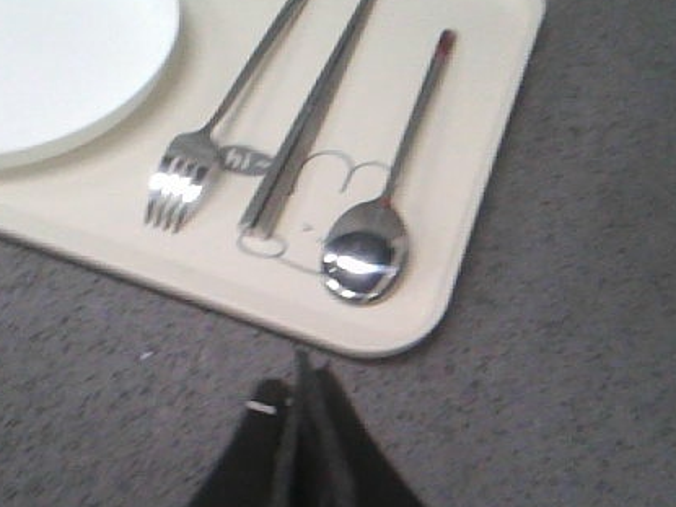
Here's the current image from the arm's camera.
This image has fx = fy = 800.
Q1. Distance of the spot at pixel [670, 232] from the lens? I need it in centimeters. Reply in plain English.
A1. The camera is separated from the spot at pixel [670, 232] by 37.7 cm.

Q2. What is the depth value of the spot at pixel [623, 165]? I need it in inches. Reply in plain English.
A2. The spot at pixel [623, 165] sits 15.7 in from the camera.

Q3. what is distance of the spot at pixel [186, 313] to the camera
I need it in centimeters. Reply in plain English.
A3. From where the picture was taken, the spot at pixel [186, 313] is about 33.8 cm away.

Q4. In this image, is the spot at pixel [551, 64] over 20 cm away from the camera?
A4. Yes.

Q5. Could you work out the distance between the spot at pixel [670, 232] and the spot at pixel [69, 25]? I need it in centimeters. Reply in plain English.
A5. The vector from the spot at pixel [670, 232] to the spot at pixel [69, 25] has a length of 32.4 cm.

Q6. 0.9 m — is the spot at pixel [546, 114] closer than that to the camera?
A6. Yes.

